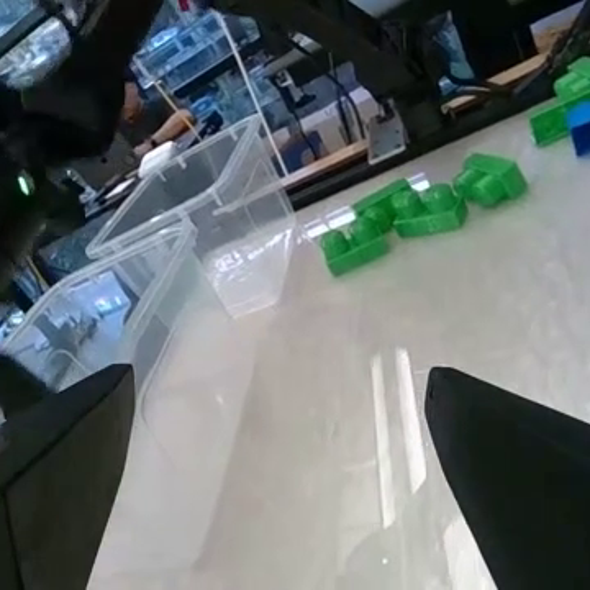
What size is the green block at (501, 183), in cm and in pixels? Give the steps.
Actual size ≈ 5.7 cm
Edge pixels: (461, 173), (524, 189)
Apparent size = sqrt((524 - 461)^2 + (189 - 173)^2) = 65 px
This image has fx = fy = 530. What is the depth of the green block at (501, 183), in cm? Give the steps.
Distance from the camera = focal length * actual size / apparent size = 530 * 5.7 / 65 = 46.5 cm
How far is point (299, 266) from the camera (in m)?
0.613
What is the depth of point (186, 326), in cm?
41.0
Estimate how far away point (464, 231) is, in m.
0.488
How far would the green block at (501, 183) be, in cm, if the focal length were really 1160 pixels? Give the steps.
Distance from the camera = focal length * actual size / apparent size = 1160 * 5.7 / 65 = 101.7 cm
